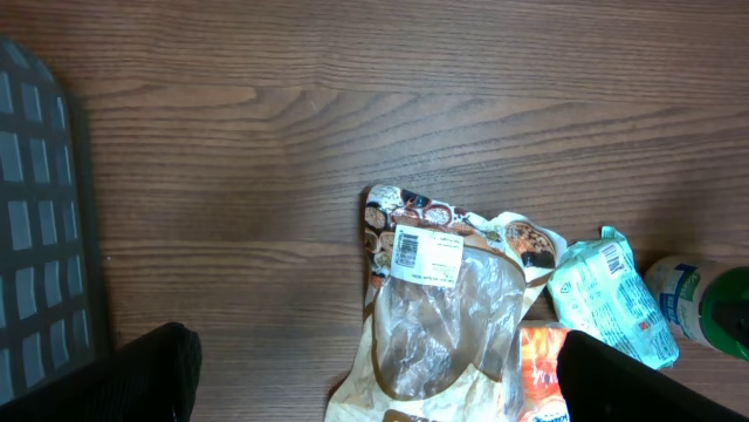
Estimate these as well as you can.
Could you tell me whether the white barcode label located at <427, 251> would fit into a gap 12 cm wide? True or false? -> True.
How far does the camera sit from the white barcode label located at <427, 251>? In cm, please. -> About 27 cm.
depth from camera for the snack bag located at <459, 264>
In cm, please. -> About 27 cm.
